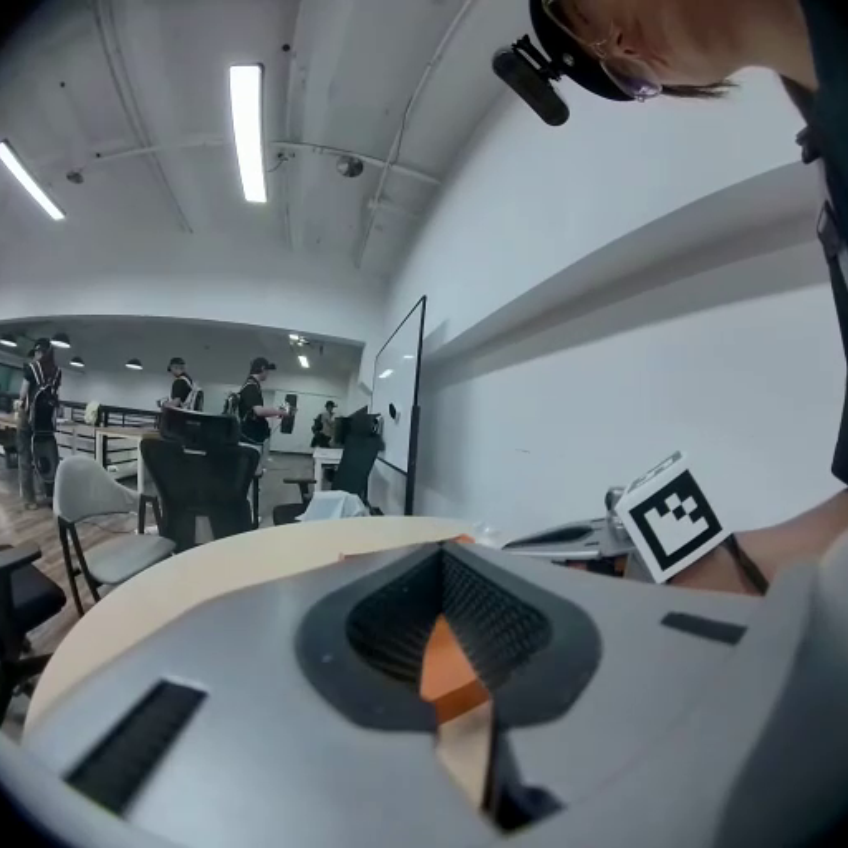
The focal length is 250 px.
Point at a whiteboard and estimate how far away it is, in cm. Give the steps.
Position in the image: (396, 370)
Edges: (389, 465), (400, 324)
Size in the image = √((400 - 389)² + (465 - 324)²) = 141 px
Actual size ≈ 91.0 cm
Distance from the camera = focal length × actual size / size in the image = 250 × 91.0 / 141 = 161.3 cm
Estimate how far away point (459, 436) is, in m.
1.351
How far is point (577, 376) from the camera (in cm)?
71.9
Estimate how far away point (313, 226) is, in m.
2.227
